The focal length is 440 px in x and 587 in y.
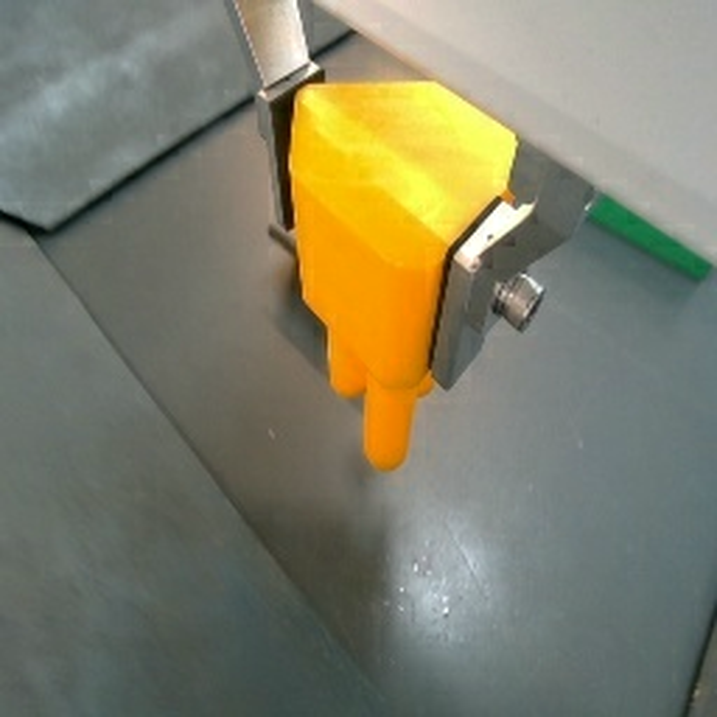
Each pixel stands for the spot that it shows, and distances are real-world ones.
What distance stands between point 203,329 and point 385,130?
241mm

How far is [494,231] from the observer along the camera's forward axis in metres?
0.106

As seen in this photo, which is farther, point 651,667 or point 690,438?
point 690,438

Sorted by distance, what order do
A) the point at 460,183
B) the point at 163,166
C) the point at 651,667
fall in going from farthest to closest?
1. the point at 163,166
2. the point at 651,667
3. the point at 460,183

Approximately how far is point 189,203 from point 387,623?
0.319 meters

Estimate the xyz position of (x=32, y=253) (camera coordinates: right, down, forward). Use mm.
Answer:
(-255, -63, 347)

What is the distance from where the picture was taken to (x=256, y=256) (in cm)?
36.8

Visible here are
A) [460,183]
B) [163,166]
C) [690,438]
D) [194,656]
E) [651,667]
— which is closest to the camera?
[460,183]

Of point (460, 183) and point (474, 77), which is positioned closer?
point (474, 77)

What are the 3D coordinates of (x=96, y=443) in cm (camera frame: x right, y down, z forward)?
(-13.7, 3.5, 23.5)

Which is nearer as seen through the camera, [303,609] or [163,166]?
[303,609]

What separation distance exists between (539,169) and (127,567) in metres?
0.198

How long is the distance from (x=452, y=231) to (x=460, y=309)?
1.5cm

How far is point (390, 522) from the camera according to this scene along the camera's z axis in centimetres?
26.3

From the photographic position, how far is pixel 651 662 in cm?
22.7

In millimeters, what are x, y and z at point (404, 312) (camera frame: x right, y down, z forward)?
(15, -9, 117)

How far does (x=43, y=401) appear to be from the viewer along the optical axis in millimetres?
237

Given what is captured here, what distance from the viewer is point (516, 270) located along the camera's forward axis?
4.19 inches

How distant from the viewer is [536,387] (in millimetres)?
305

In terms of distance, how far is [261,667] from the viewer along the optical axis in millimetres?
190

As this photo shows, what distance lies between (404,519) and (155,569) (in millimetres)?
138

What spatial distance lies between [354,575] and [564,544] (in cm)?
12.4

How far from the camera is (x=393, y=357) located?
0.129 metres
